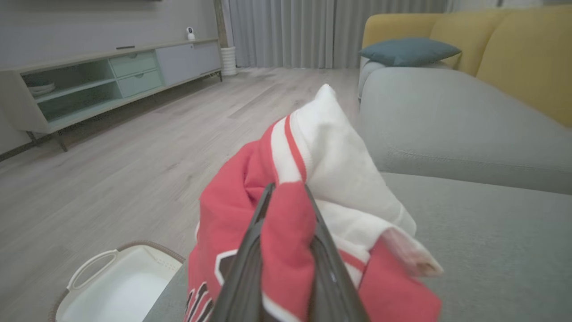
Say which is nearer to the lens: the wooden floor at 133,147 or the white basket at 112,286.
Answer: The white basket.
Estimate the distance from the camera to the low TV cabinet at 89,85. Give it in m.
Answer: ~1.42 m.
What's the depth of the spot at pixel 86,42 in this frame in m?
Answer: ~1.63 m.
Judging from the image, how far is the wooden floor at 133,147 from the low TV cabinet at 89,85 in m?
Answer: ~0.57 m.
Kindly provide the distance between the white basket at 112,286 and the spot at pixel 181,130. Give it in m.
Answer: ~1.22 m.
